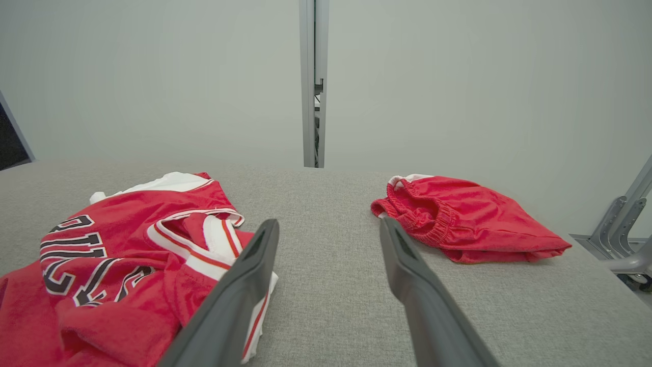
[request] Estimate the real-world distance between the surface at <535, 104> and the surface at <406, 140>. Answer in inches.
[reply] I get 11.9 in.
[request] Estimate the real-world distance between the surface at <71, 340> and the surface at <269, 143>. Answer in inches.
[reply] I get 20.2 in.
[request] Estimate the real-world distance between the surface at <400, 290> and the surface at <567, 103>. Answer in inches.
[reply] I get 29.6 in.
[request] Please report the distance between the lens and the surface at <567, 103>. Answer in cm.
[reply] 55.6 cm from the camera.
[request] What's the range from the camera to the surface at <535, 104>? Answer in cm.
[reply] Estimated at 55.9 cm.
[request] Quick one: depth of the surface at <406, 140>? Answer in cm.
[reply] The camera is 60.2 cm from the surface at <406, 140>.
